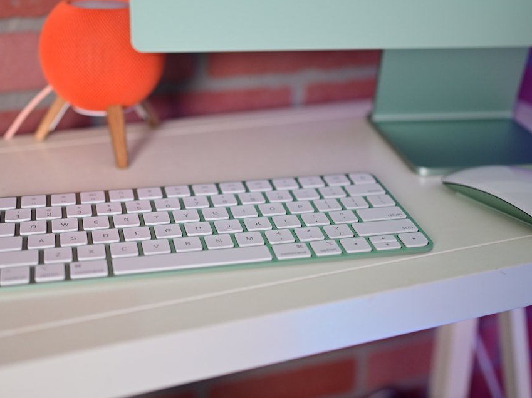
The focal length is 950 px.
1. Estimate how far from the lens the keyboard key at (190, 261) is.
Around 22.2 inches
2. distance camera the monitor stand at (458, 109)
Around 31.9 inches
3. What's the camera depth reading for the wooden tripod stand at (110, 121)?
Around 27.6 inches
4. What's nearer the camera in this picture, the white magic mouse or the surface at (289, 318)?
The surface at (289, 318)
